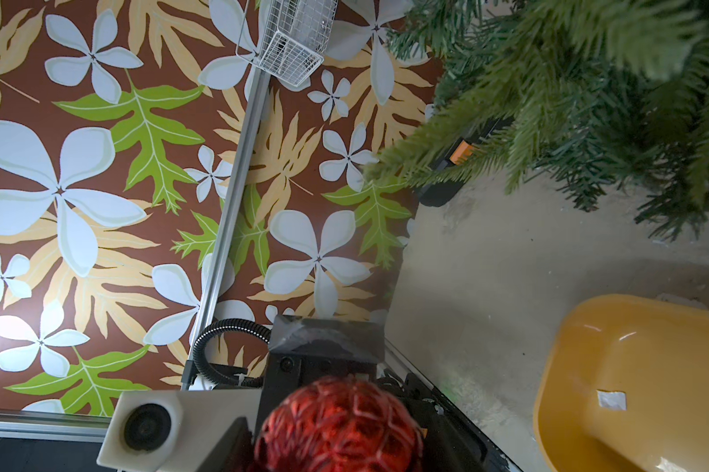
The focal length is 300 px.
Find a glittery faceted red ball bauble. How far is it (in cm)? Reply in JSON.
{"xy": [335, 471], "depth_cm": 7.0}
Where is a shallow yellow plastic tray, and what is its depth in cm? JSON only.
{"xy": [661, 463], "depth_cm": 25.1}
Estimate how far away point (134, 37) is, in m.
0.539
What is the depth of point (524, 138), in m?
0.140
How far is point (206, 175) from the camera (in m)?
0.608
